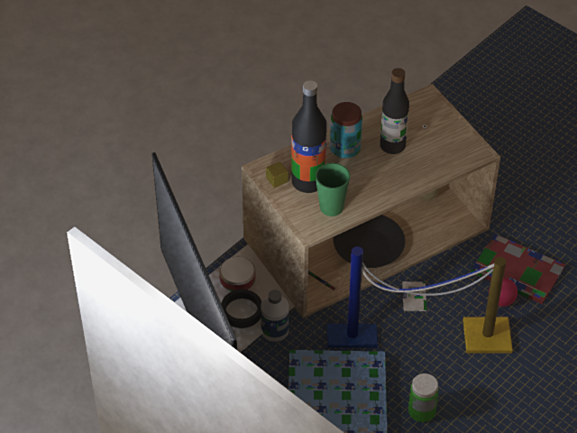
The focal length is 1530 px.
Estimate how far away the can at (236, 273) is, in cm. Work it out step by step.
Physical span ≈ 8.2 cm
Opposite edges: (220, 275), (255, 271)
Apparent span = √((255 - 220)² + (275 - 271)²) = 35 px
Depth = focal length × physical span / apparent span = 1530 × 8.2 / 35 = 358.5 cm
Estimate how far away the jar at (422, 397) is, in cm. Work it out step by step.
Physical span ≈ 5.8 cm
Opposite edges: (409, 396), (436, 399)
Apparent span = √((436 - 409)² + (399 - 396)²) = 27 px
Depth = focal length × physical span / apparent span = 1530 × 5.8 / 27 = 328.7 cm
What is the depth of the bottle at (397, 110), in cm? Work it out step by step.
Physical span ≈ 5.9 cm
Opposite edges: (382, 110), (408, 111)
Apparent span = √((408 - 382)² + (111 - 110)²) = 26 px
Depth = focal length × physical span / apparent span = 1530 × 5.9 / 26 = 347.2 cm
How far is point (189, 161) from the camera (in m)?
5.025
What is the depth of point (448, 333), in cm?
351.1
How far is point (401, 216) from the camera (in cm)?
372.7
